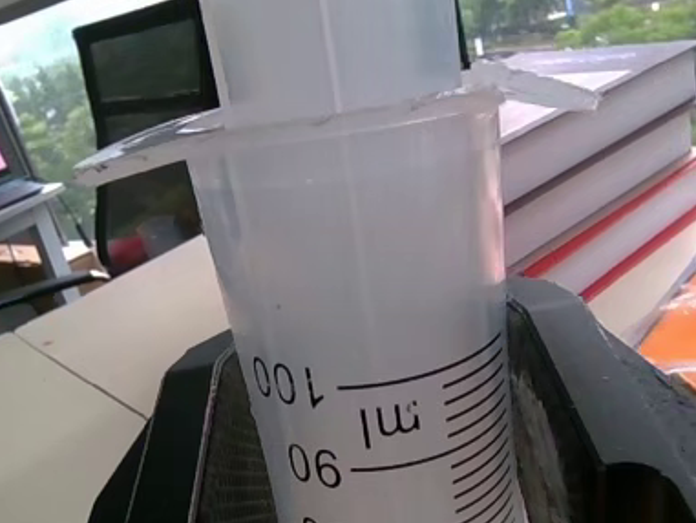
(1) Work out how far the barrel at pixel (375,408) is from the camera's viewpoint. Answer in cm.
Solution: 7.5 cm
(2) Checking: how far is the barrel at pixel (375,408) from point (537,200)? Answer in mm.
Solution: 343 mm
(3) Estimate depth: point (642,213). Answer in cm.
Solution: 45.9 cm
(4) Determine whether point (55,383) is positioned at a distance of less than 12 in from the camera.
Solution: no
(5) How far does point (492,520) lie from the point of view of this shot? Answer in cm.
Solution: 8.4 cm
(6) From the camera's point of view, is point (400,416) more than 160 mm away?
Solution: no
